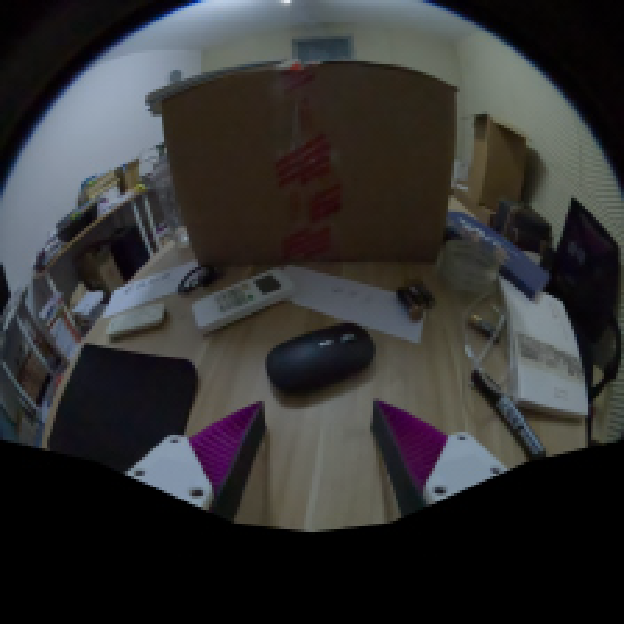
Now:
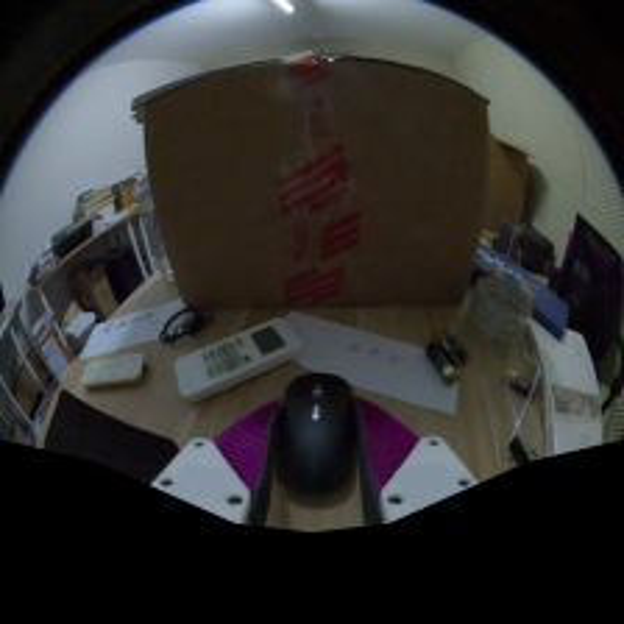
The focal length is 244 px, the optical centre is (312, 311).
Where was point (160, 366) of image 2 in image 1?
[178, 312]
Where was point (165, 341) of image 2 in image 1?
[182, 292]
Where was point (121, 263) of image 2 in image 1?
[126, 242]
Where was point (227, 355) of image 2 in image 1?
[235, 296]
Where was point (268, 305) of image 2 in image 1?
[269, 260]
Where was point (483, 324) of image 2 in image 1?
[451, 277]
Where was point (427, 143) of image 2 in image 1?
[395, 128]
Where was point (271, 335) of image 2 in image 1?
[270, 281]
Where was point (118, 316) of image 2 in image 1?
[137, 279]
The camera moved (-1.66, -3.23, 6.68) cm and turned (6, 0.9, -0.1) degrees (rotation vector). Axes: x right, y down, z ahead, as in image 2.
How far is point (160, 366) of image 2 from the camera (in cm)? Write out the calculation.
Same point in image 1: (178, 312)
Lens distortion: too large to triangulate
Estimated depth ≈ 24.0 cm
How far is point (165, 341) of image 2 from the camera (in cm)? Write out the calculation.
Same point in image 1: (182, 292)
Lens distortion: too large to triangulate
Estimated depth ≈ 26.9 cm
